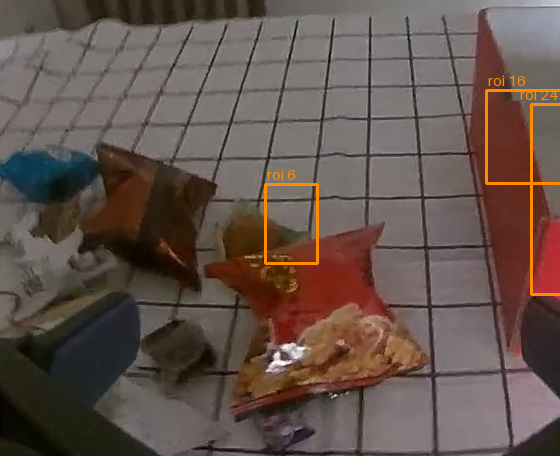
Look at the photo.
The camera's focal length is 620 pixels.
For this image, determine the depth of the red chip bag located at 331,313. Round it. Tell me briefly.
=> The depth is 29cm.
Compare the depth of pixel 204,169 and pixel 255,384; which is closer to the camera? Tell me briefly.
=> That's pixel 255,384.
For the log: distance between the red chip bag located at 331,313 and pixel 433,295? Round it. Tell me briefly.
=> Roughly 9cm.
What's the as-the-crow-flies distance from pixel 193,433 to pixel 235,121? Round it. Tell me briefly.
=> ~28cm
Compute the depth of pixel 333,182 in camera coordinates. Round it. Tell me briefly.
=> 44cm.
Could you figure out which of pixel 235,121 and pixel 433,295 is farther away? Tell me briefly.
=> I think pixel 235,121.
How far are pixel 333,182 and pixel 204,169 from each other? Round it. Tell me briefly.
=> approx 10cm
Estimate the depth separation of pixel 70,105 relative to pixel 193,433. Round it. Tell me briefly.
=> It's 25cm deeper.
